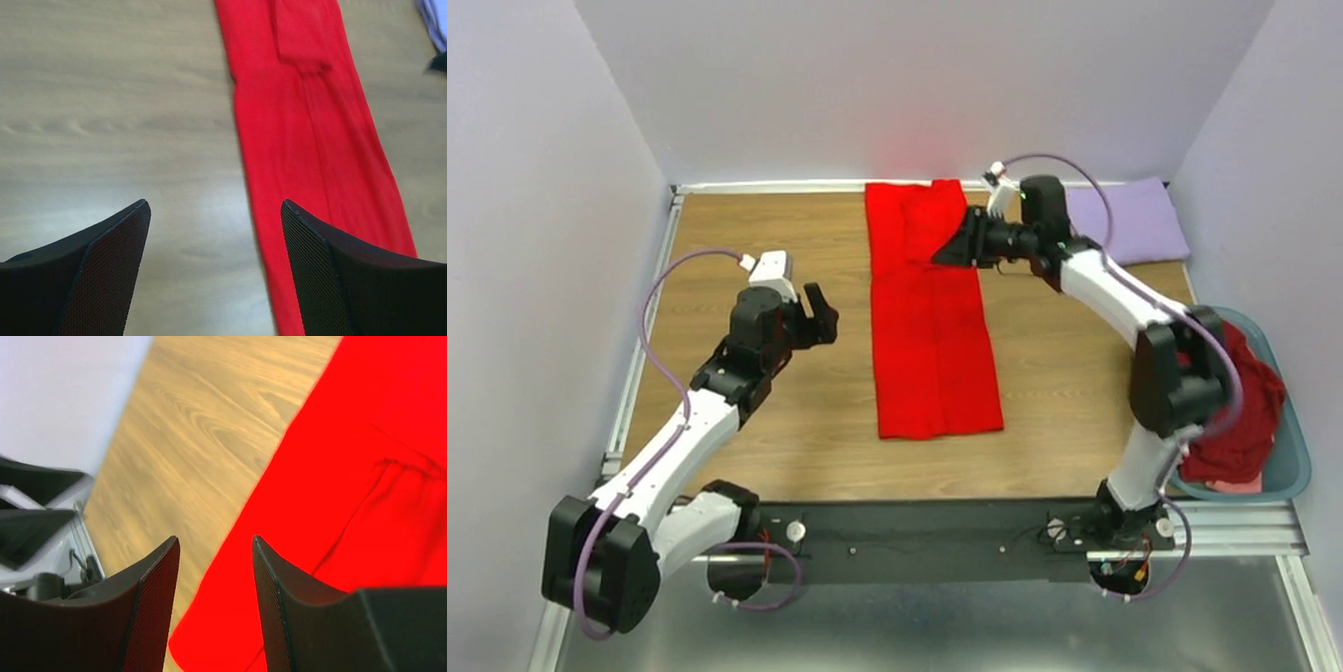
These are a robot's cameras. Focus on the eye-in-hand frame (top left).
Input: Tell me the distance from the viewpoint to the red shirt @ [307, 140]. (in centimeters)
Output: 37.4 centimeters
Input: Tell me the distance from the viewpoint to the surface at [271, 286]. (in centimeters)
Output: 30.8 centimeters
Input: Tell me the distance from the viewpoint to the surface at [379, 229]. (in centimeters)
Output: 37.4 centimeters
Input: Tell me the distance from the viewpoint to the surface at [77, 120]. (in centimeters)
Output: 29.6 centimeters
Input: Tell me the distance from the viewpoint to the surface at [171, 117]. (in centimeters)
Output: 32.9 centimeters
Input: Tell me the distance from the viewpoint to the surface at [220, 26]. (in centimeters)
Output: 38.7 centimeters
